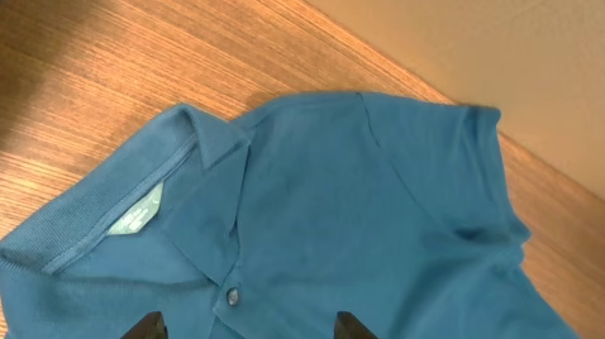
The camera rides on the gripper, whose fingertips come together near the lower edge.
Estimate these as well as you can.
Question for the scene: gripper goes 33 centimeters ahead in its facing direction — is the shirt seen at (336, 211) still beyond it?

no

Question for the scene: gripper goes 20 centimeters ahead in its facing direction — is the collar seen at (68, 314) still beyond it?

no

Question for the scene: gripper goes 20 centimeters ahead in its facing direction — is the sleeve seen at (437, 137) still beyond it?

yes

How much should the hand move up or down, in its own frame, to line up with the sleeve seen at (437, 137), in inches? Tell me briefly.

You'd move 2.8 inches down.

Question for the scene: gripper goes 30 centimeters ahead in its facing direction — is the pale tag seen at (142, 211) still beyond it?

no

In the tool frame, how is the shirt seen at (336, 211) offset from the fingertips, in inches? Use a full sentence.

It's 2.8 inches to the right, 4.1 inches down and 9.4 inches forward in the gripper's frame.

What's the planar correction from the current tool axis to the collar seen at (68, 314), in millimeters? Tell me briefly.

You'd move 110 millimeters to the left and 105 millimeters down.

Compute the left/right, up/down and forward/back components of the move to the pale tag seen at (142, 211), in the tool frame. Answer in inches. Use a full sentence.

It's 3.0 inches to the left, 2.6 inches down and 6.8 inches forward in the gripper's frame.

